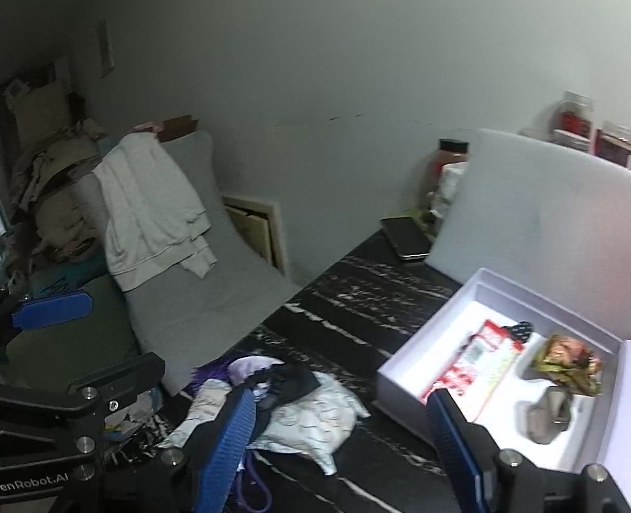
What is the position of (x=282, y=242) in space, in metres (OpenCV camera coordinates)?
(-0.103, -0.044, 1.018)

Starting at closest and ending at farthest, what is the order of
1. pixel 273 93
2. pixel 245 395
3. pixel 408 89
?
pixel 245 395, pixel 408 89, pixel 273 93

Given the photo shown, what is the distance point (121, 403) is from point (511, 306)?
405 millimetres

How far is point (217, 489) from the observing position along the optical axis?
6.6 centimetres

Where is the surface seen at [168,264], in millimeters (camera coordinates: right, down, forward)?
(-406, 12, 828)

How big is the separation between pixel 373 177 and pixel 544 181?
416 millimetres

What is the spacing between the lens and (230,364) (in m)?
0.317

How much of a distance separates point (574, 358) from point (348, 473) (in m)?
0.258

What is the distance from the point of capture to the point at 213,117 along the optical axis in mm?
971

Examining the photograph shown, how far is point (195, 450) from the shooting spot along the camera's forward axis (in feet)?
0.236

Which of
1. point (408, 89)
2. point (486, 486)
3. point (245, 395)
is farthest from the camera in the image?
point (408, 89)

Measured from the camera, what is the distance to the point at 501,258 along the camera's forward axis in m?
0.378

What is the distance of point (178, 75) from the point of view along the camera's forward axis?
38.95 inches

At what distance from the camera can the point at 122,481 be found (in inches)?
2.25

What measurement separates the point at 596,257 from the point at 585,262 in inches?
0.64

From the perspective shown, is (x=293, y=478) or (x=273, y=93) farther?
(x=273, y=93)

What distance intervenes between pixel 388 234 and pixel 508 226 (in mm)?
221

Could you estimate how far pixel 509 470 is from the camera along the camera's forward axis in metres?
0.054

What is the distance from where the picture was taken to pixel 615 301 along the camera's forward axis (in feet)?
0.804

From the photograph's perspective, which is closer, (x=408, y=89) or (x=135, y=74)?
(x=408, y=89)

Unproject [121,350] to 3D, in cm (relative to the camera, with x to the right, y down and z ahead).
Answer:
(-61.0, 26.5, 84.1)

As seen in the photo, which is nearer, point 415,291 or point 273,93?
point 415,291

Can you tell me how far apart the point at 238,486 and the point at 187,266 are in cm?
72.5
